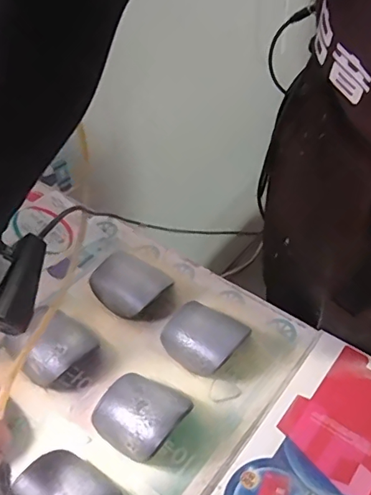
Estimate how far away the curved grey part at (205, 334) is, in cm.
58.0
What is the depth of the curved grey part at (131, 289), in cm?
62.7
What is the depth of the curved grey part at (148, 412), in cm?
51.6
